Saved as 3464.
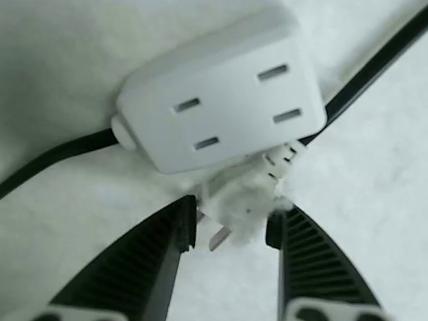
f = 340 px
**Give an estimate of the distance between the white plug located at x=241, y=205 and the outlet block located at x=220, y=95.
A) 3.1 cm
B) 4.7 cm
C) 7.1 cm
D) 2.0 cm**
B

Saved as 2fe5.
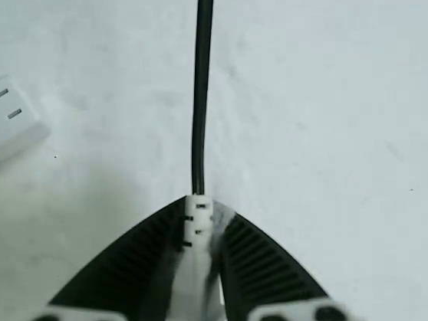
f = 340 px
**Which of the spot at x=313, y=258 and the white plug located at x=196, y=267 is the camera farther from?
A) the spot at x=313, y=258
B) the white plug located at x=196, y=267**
A

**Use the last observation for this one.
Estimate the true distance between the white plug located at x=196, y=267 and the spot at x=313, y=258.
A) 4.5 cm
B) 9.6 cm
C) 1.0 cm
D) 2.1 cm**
B

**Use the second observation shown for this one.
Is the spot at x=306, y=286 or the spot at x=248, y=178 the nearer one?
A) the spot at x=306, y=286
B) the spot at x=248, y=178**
A

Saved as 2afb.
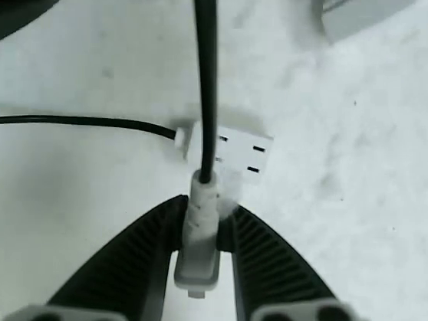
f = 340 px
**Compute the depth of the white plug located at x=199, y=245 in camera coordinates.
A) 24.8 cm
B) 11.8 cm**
B

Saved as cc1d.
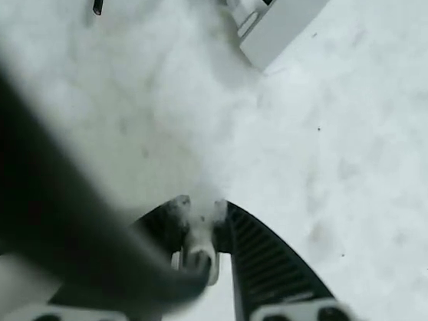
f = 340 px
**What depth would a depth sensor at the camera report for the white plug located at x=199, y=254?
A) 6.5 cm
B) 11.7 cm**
B

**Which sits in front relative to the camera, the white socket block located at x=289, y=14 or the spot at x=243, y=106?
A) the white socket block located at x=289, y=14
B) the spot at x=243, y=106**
A

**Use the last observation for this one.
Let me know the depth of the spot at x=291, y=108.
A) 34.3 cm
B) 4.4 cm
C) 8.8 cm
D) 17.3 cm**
D

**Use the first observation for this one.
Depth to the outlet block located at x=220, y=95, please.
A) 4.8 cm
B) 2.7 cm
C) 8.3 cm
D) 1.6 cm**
C

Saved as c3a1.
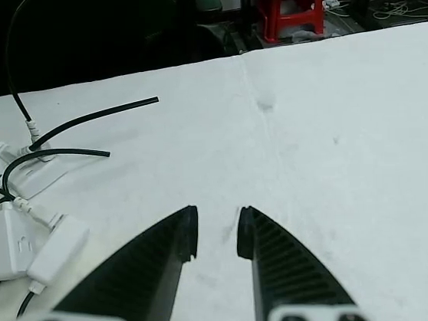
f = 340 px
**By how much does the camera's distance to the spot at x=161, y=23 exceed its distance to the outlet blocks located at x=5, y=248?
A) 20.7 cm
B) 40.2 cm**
B

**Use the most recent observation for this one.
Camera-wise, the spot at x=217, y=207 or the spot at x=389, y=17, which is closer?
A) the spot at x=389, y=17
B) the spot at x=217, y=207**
B

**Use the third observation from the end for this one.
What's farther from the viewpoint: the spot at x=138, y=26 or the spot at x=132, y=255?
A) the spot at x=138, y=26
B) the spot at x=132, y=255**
A

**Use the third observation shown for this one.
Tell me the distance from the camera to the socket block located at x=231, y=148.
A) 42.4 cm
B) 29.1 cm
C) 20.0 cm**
C

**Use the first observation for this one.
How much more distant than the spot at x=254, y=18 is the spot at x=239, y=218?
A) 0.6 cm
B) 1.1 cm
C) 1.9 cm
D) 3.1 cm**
D

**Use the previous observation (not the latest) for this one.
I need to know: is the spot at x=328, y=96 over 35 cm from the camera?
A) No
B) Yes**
A

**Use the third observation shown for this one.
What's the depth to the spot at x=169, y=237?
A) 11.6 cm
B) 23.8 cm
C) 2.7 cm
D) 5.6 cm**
A

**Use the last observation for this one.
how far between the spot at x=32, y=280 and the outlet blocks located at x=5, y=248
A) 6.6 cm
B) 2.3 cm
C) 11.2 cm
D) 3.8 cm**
D

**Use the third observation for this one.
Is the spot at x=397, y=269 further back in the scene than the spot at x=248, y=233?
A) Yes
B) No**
A

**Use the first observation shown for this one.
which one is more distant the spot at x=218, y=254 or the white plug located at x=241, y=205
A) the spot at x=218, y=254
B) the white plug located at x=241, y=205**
A

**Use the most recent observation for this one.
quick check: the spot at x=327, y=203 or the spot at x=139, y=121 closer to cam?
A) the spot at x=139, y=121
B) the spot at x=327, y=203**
B

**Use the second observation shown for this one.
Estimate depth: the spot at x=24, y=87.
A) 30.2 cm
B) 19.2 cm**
B

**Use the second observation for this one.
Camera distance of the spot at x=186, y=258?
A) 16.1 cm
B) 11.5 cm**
B

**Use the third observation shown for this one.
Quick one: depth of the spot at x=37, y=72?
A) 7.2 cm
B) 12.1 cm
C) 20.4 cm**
C

